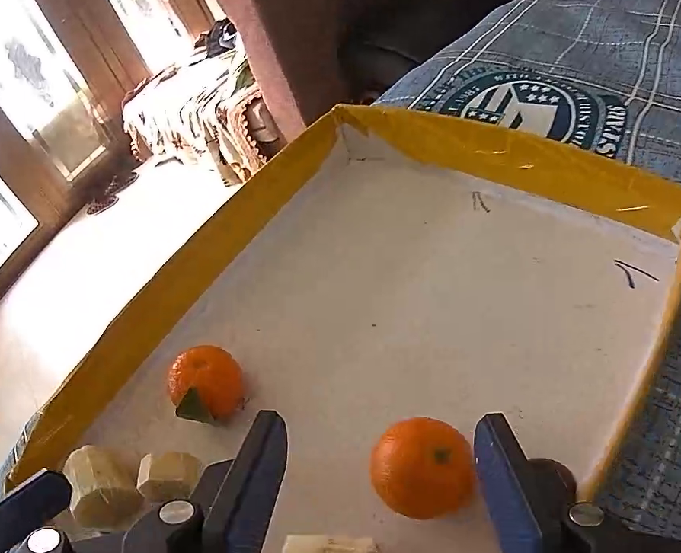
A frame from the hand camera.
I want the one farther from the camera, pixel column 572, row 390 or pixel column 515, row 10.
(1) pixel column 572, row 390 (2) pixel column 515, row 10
(2) pixel column 515, row 10

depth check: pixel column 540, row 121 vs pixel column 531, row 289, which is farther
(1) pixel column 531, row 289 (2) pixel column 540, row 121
(2) pixel column 540, row 121

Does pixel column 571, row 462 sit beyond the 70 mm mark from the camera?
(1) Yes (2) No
(1) Yes

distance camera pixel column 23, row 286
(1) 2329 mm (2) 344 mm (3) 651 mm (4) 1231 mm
(1) 2329 mm

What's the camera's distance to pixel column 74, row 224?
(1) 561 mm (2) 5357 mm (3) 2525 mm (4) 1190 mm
(3) 2525 mm

